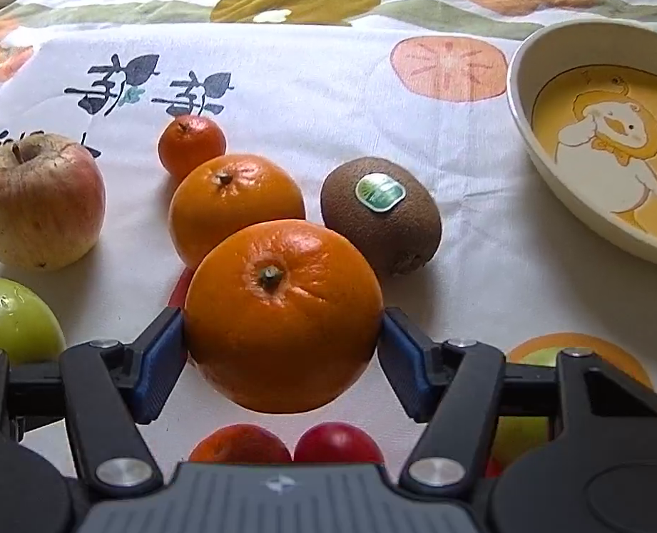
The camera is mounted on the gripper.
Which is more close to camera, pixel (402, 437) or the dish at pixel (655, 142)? pixel (402, 437)
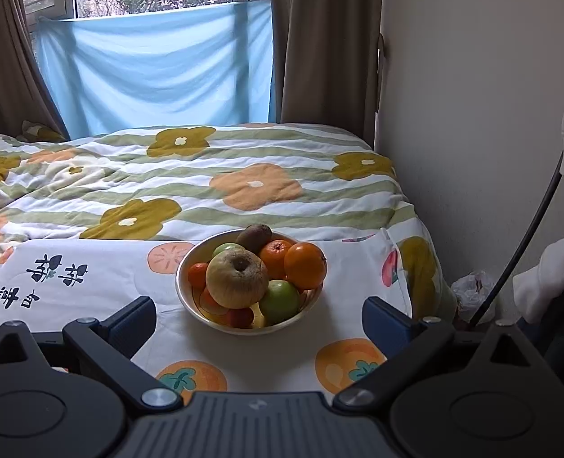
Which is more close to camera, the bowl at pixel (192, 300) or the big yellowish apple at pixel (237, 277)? the big yellowish apple
